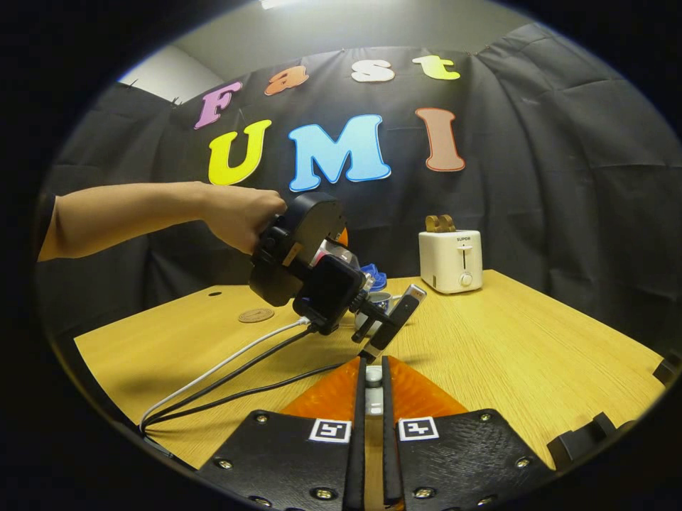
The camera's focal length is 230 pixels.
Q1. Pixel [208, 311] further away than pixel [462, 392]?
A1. Yes

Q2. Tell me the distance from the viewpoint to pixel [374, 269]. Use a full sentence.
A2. Measured from the camera, pixel [374, 269] is 29.1 inches away.

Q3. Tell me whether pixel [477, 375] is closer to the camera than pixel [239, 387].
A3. Yes

